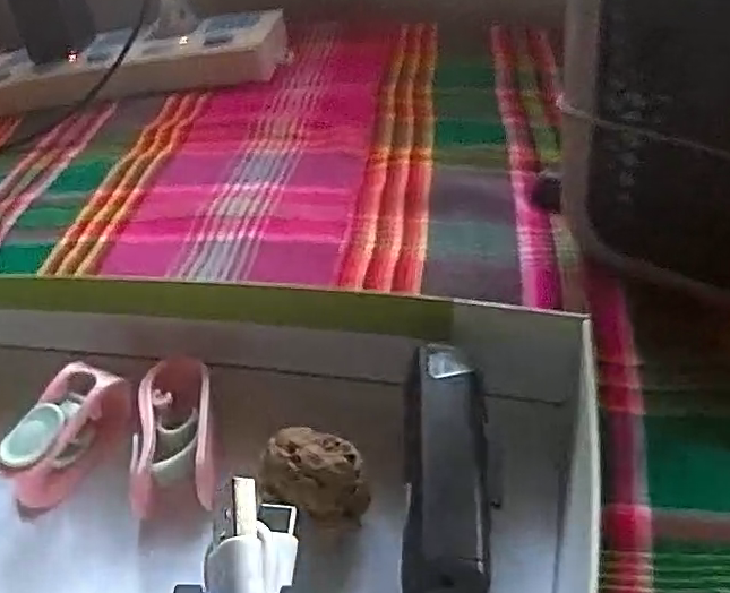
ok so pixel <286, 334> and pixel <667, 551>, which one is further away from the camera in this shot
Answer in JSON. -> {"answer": "pixel <286, 334>"}
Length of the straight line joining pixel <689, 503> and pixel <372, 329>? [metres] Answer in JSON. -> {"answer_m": 0.105}
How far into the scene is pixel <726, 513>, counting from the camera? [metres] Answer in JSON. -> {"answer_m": 0.175}
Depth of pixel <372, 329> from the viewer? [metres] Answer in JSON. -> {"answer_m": 0.201}
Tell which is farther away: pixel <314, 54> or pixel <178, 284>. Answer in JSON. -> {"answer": "pixel <314, 54>"}
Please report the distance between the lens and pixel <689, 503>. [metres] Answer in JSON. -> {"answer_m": 0.178}
